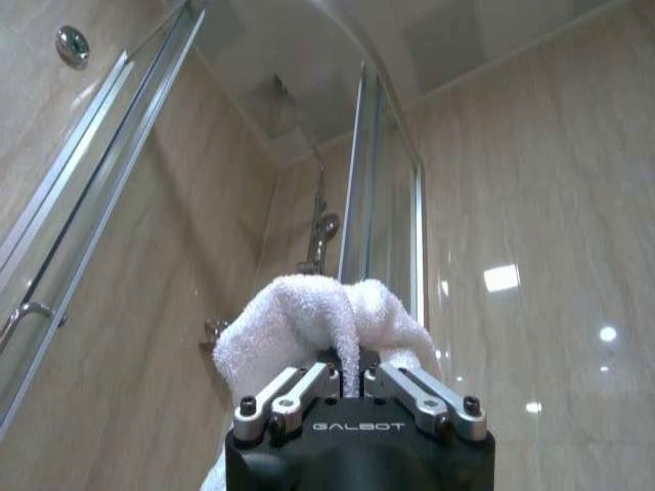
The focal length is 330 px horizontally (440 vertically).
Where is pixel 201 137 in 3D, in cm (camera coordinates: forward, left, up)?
(161.5, 63.0, 41.3)

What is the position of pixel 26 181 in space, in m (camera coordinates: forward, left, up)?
(1.008, 0.932, 0.158)

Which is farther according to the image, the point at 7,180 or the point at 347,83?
the point at 347,83

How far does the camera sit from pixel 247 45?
1.583 meters

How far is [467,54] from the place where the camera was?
147.1 cm

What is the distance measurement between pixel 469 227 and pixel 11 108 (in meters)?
1.518

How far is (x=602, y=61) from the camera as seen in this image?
119.6 cm

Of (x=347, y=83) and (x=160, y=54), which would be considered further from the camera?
(x=347, y=83)

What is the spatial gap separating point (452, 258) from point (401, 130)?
0.431 metres

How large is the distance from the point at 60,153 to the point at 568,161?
1697 millimetres

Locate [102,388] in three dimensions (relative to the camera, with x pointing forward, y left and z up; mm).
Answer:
(1092, 756, -344)

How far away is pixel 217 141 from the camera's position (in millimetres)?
1698

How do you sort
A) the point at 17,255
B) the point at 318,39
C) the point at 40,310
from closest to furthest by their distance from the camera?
the point at 40,310
the point at 17,255
the point at 318,39

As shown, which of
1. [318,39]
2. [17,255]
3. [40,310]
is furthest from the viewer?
[318,39]

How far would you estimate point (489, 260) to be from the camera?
1.119 meters

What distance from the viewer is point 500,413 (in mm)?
904

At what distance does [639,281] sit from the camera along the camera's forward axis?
867mm

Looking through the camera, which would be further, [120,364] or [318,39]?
[318,39]

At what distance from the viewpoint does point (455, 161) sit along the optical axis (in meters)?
1.375

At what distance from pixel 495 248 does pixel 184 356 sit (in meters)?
1.231

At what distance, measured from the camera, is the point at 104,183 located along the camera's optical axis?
753 millimetres

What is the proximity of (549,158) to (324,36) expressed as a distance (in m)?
0.983

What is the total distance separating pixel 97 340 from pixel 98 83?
2.350 ft
